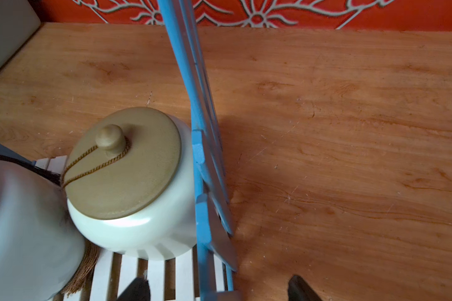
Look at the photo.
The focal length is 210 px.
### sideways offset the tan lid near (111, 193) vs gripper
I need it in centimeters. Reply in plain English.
The arm's lateral step to align the jaws with the tan lid near (111, 193) is 8.0 cm left.

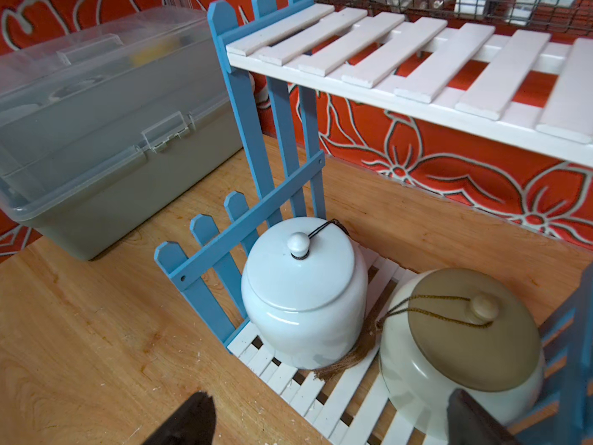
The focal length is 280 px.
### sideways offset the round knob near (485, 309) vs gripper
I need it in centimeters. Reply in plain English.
The arm's lateral step to align the jaws with the round knob near (485, 309) is 11.3 cm right.

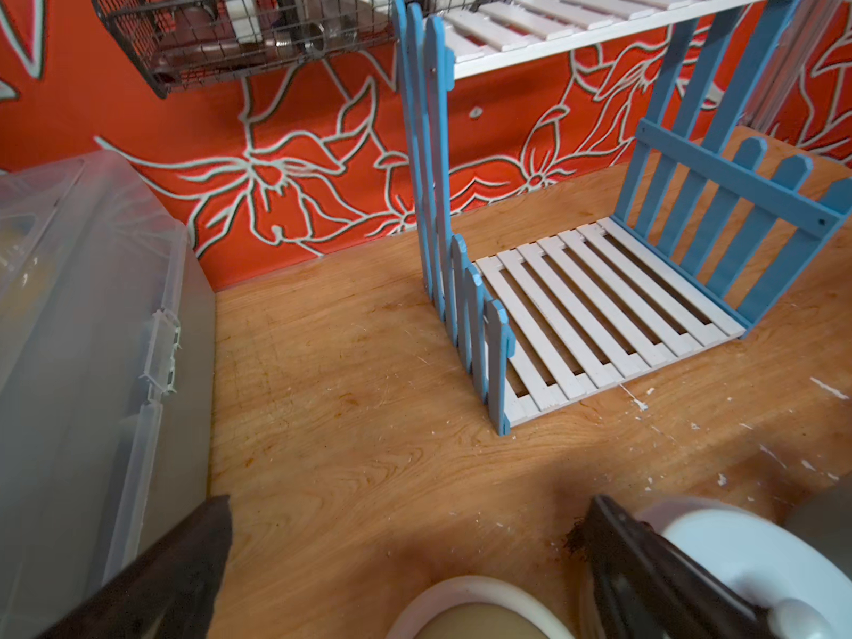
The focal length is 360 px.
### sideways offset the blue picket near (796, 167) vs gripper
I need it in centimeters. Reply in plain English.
The arm's lateral step to align the jaws with the blue picket near (796, 167) is 33.0 cm right.

